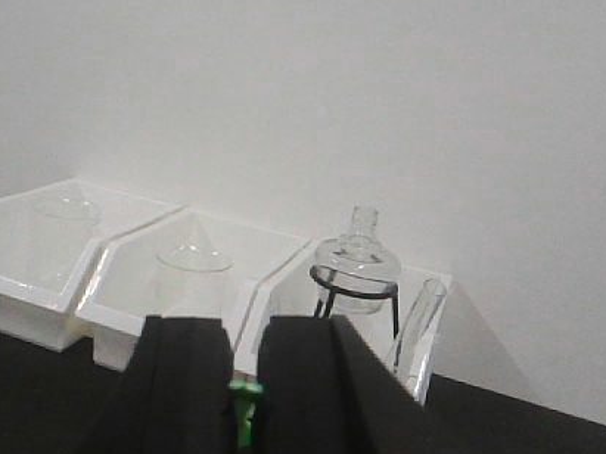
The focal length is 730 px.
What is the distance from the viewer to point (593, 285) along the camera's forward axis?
76.0 centimetres

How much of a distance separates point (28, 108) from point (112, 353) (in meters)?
0.385

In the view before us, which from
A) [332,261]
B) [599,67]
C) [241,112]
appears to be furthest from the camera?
[241,112]

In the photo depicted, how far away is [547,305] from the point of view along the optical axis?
0.775 meters

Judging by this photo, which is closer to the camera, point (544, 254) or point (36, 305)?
point (36, 305)

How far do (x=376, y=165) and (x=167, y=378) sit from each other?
2.309 feet

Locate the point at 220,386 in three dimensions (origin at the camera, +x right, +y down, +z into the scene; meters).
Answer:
(-0.011, 0.022, 0.100)

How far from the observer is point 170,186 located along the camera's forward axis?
0.865m

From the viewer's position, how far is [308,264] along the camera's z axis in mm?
773

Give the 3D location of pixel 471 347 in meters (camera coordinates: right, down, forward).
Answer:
(0.177, 0.127, 0.804)

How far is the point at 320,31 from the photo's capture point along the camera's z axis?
30.67 inches

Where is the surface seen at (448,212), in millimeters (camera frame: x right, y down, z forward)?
(153, -15, 782)

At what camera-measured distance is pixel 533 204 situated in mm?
758

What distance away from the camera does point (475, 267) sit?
78.6cm

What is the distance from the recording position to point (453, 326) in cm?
80.6

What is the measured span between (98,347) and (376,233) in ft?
1.049

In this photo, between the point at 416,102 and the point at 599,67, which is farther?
the point at 416,102

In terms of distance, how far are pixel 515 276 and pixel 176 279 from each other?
35.0 cm

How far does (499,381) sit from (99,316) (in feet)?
1.392

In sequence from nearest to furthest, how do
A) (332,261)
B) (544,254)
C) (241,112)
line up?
1. (332,261)
2. (544,254)
3. (241,112)

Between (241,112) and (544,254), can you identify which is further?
(241,112)

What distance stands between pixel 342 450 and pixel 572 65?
0.711 metres

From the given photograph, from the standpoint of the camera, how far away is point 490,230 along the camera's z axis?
775mm
